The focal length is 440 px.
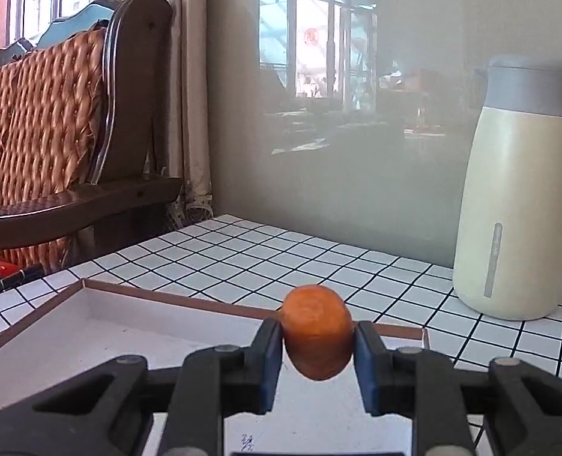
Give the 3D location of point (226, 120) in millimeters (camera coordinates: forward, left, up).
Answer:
(797, 101, 195)

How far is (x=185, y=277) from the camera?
1.788 ft

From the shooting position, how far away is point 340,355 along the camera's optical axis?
126mm

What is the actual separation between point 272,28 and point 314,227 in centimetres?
33.7

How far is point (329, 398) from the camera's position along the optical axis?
325 mm

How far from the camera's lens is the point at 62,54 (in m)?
0.792

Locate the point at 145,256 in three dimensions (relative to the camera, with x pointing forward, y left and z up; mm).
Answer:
(606, 189, -40)

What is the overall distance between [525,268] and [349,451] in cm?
26.0

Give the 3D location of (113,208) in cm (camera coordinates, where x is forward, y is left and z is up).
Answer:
(67.2, 26.4, 3.0)

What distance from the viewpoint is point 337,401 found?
32.1 cm

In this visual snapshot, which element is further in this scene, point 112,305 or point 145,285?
point 145,285

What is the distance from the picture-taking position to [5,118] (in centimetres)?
101.3

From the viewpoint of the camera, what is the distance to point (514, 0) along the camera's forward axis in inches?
17.83

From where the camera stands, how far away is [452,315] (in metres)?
0.444

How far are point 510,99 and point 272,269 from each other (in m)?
0.347

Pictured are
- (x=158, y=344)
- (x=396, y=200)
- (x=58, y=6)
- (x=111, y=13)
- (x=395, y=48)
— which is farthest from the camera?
(x=58, y=6)

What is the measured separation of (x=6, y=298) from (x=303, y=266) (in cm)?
38.3

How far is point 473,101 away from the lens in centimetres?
52.3

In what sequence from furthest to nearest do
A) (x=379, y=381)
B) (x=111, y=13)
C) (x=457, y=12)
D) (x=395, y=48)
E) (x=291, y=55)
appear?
(x=111, y=13) > (x=291, y=55) > (x=395, y=48) > (x=457, y=12) > (x=379, y=381)

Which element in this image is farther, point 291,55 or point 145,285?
point 291,55

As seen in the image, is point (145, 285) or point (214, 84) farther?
point (214, 84)

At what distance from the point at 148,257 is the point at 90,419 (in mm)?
562

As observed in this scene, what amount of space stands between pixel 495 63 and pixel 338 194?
1.100 ft
